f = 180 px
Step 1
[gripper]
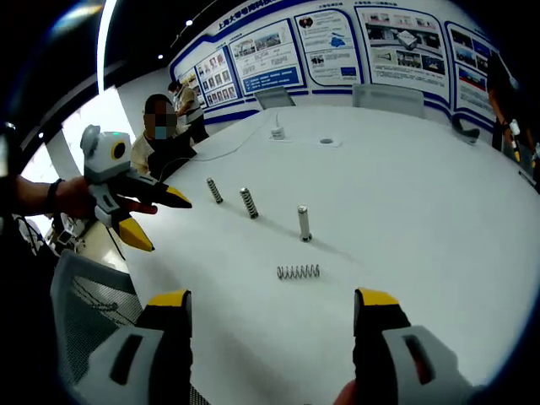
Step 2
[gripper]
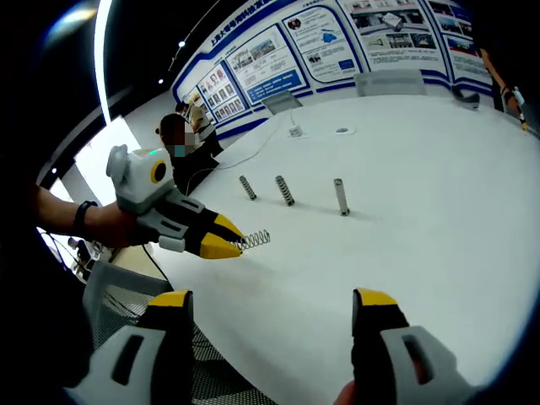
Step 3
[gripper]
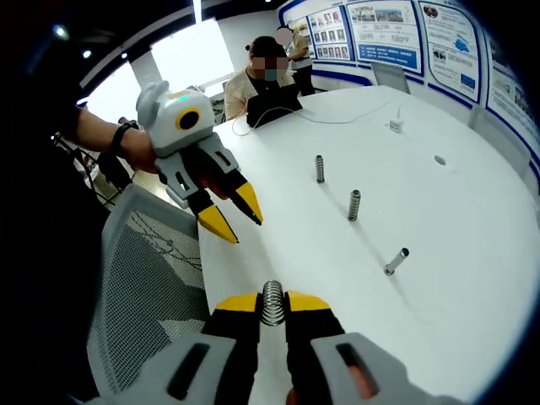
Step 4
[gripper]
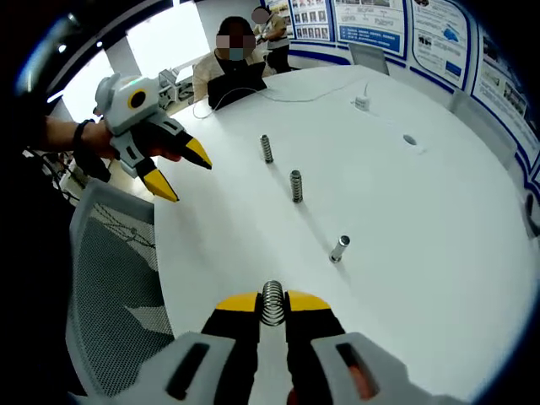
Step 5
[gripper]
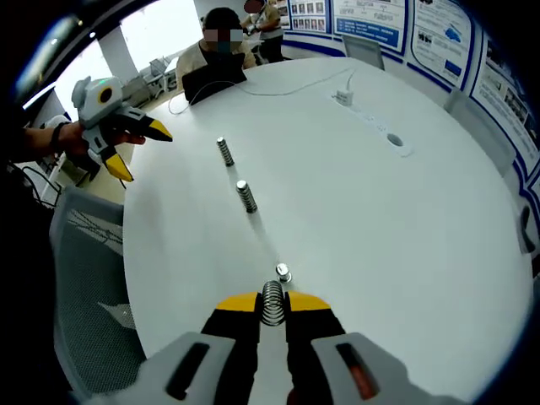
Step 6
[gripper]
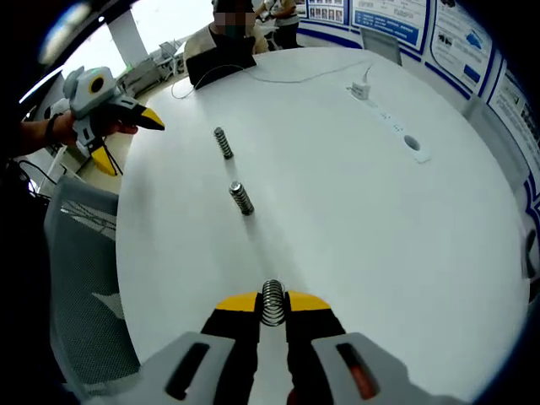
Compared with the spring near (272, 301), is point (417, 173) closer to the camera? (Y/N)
N

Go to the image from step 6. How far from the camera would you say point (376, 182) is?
22.6 centimeters

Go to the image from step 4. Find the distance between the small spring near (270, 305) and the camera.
10.2 centimeters

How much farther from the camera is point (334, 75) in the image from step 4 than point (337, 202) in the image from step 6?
39.1 centimeters

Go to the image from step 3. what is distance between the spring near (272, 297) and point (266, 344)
13.0 centimeters

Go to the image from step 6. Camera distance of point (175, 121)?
35.4 centimeters

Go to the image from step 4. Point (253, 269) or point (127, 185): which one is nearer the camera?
Point (253, 269)

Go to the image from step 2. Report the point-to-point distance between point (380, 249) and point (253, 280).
17.0 centimeters

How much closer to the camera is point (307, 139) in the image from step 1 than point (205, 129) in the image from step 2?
171.4 centimeters

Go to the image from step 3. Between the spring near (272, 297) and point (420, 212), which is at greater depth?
Point (420, 212)

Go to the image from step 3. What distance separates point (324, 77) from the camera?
276.0 centimeters

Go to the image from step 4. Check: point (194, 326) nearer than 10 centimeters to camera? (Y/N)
N

